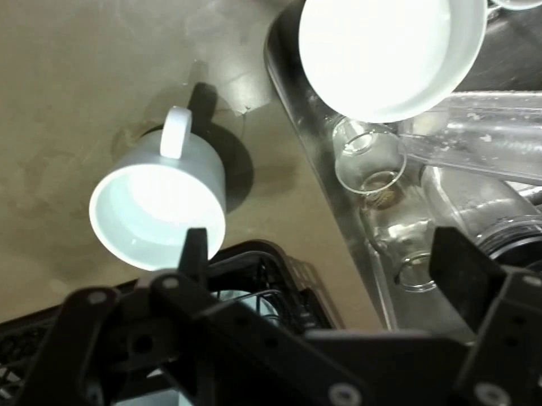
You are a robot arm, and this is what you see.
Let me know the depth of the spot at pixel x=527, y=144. The estimated depth of the spot at pixel x=527, y=144 from the camera is 39.6 cm.
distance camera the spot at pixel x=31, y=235 The spot at pixel x=31, y=235 appears at a camera distance of 36.8 cm.
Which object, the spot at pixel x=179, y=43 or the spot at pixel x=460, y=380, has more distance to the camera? Seen from the camera, of the spot at pixel x=179, y=43 and the spot at pixel x=460, y=380 the further one is the spot at pixel x=179, y=43.
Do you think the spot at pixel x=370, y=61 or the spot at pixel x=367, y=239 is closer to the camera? Comparing the spot at pixel x=370, y=61 with the spot at pixel x=367, y=239, the nearer to the camera is the spot at pixel x=370, y=61.
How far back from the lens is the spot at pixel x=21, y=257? Relative to the camera, the spot at pixel x=21, y=257 sits at a depth of 38.4 cm.
